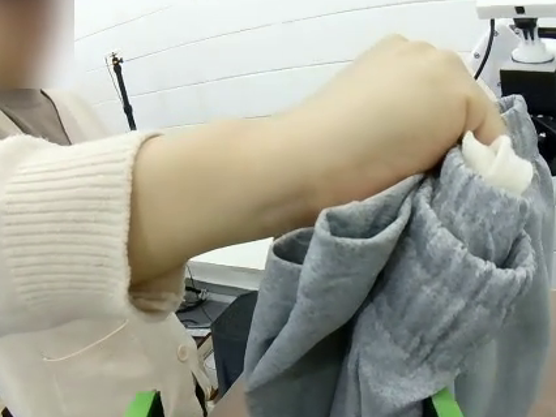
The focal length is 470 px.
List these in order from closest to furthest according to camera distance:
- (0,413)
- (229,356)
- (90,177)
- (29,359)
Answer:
1. (90,177)
2. (29,359)
3. (229,356)
4. (0,413)

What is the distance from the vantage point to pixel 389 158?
0.554 feet

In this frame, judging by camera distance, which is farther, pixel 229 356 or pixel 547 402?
pixel 229 356

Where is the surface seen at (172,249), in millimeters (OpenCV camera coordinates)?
(-41, 16, 182)

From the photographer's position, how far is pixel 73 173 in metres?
0.18

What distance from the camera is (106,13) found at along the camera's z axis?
2.18 metres

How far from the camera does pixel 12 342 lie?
19.31 inches

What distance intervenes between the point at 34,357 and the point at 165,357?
0.664 feet

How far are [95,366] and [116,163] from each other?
47.5cm

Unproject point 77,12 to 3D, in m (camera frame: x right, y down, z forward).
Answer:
(-1.058, -1.084, 2.247)

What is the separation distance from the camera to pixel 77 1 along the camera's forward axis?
87.18 inches

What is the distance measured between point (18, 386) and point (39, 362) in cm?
5.0

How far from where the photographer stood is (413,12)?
1592 millimetres

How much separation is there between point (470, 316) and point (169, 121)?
7.436 feet

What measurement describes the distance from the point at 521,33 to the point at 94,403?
64.2cm

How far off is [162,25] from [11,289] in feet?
7.02

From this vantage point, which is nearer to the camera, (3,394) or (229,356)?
(3,394)

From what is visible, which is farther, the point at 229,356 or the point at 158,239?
the point at 229,356

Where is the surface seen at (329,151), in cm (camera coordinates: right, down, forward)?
(1.9, -2.1, 17.1)

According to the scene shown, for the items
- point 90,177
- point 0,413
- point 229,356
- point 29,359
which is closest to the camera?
point 90,177

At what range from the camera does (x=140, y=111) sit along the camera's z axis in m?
2.33

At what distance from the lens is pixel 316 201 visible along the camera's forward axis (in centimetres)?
17.6

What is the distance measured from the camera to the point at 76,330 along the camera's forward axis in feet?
1.77
